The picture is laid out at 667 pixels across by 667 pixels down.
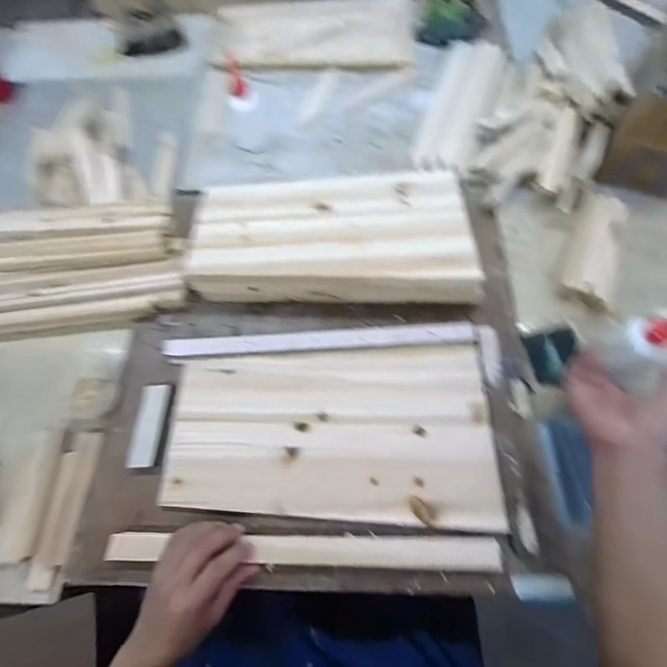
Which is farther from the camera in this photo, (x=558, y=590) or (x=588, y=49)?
(x=588, y=49)

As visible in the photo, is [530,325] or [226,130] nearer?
[530,325]

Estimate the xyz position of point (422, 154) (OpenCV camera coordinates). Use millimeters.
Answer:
(170, -342, 710)

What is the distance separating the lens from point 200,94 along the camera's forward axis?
0.80m

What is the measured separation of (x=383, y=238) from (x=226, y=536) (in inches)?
17.75

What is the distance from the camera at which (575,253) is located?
1.942 ft

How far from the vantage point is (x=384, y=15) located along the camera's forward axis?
879mm

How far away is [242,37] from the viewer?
0.84 m

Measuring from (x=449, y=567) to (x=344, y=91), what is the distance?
34.04 inches

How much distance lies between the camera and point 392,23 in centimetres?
86.8

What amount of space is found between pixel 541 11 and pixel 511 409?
979mm

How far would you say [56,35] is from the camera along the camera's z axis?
1015mm

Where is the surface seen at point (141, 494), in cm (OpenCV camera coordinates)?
(-26.1, 21.9, 50.5)

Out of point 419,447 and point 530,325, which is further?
point 530,325

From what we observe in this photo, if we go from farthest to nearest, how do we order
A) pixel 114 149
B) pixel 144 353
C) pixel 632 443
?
pixel 114 149
pixel 144 353
pixel 632 443

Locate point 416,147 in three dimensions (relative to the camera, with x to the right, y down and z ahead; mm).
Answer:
(161, -360, 720)

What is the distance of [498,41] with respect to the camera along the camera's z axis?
0.81 metres

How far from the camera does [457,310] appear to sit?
1.828 ft

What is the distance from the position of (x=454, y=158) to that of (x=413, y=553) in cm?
65.7

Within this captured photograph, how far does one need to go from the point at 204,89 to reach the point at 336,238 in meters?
0.53

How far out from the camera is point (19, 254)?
60.7 cm

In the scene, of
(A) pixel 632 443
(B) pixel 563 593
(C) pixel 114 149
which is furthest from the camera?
(C) pixel 114 149

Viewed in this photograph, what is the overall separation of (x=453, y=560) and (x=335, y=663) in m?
0.23
